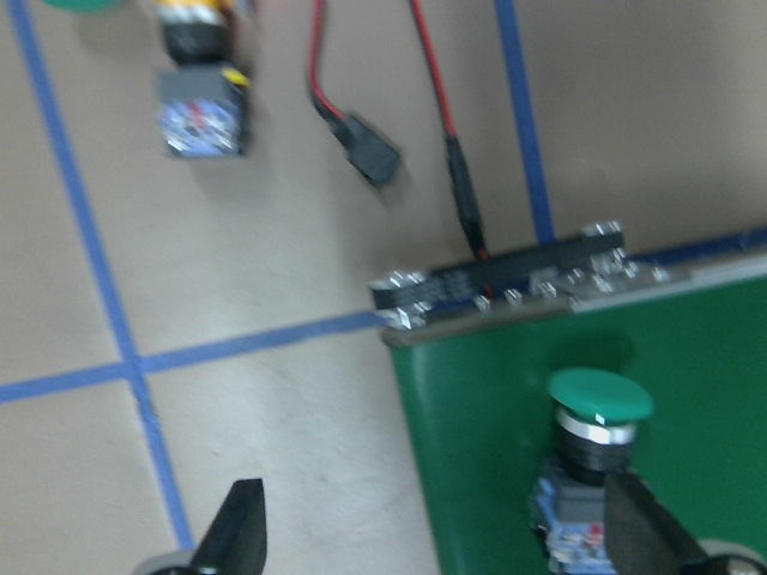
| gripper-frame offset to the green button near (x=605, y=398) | Right 0.076 meters, up 0.006 meters, forward 0.068 meters |
